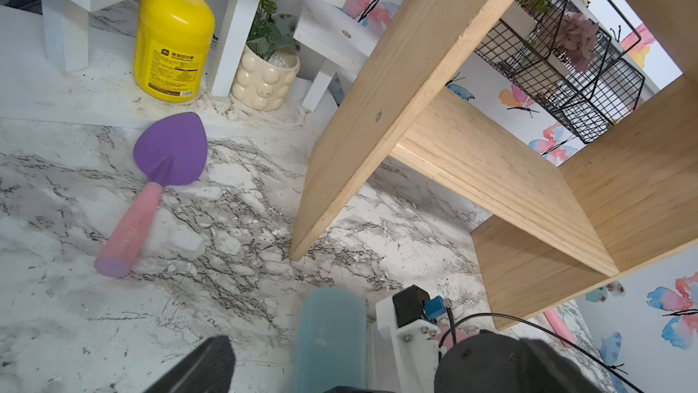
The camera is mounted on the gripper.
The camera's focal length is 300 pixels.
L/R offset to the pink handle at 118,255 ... Left 21.7 cm
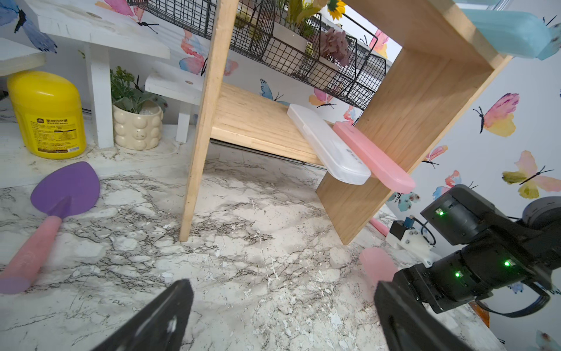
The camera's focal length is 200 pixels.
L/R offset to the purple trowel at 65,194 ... Left 34.0 cm
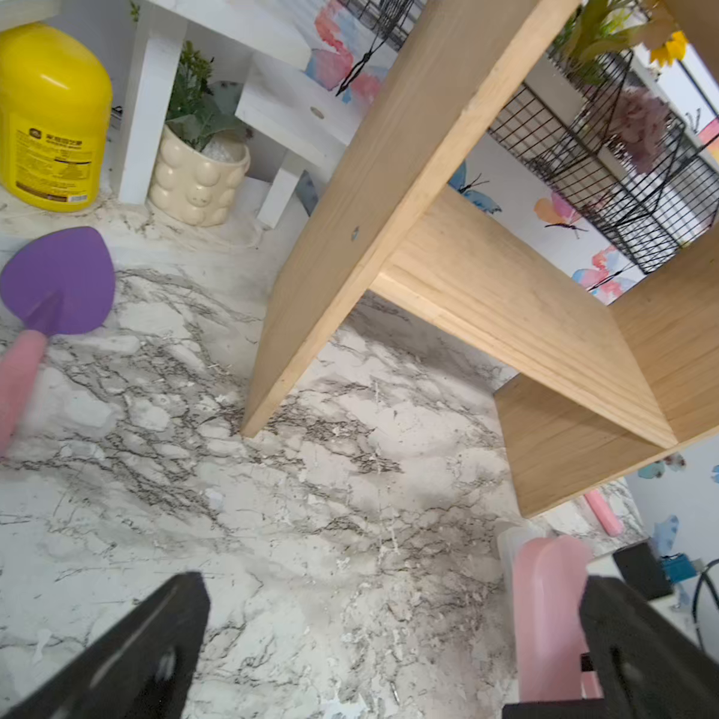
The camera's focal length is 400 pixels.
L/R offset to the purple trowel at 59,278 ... Left 27.4 cm
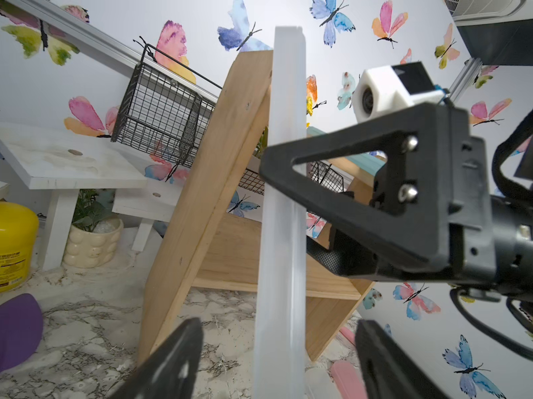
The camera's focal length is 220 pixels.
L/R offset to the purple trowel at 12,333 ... Left 37.1 cm
